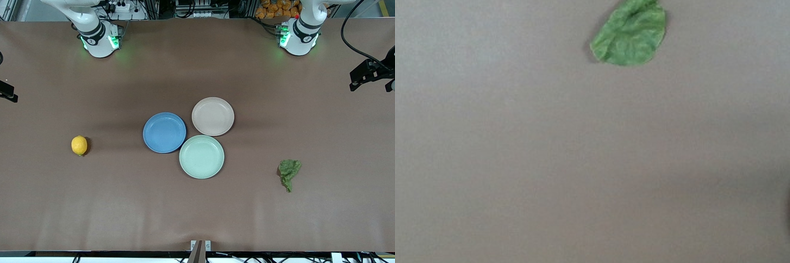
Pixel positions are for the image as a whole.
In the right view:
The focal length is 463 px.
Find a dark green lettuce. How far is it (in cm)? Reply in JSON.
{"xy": [632, 33], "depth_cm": 61.2}
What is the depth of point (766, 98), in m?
0.629
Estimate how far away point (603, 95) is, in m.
0.632
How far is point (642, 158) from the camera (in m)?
0.642
